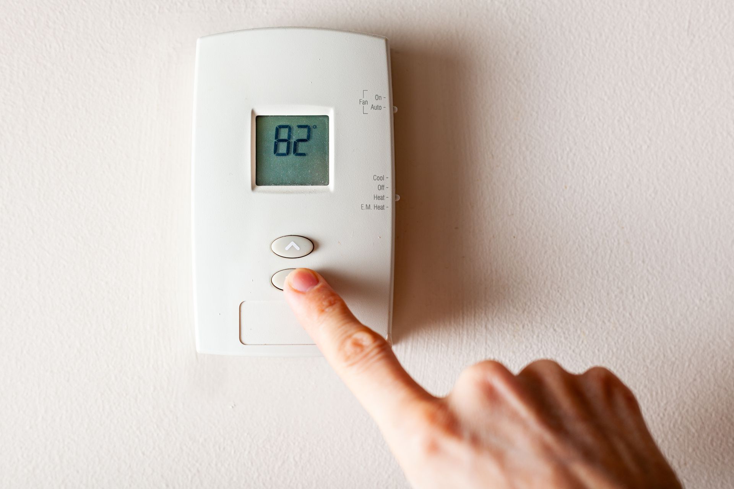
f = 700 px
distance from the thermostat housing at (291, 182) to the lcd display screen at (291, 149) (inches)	0.5
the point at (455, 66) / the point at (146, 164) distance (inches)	5.0
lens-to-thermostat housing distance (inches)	10.1
